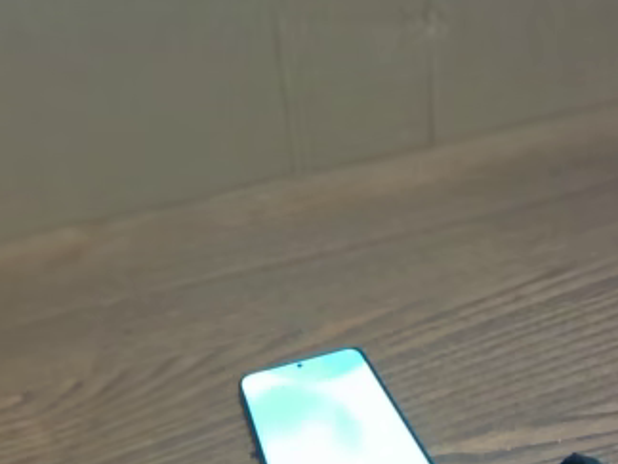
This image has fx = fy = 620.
### Tell me if the spot at pixel column 58, row 142 is farther away than the spot at pixel column 161, row 461. (yes/no)
yes

### For the spot at pixel column 563, row 14 and the spot at pixel column 441, row 304, whose distance to the camera is larger?
the spot at pixel column 563, row 14

### At what distance from the camera does the spot at pixel column 252, row 409 appear?
0.332 metres

### What depth would a depth sensor at the camera report for the spot at pixel column 569, row 438?
0.310 metres

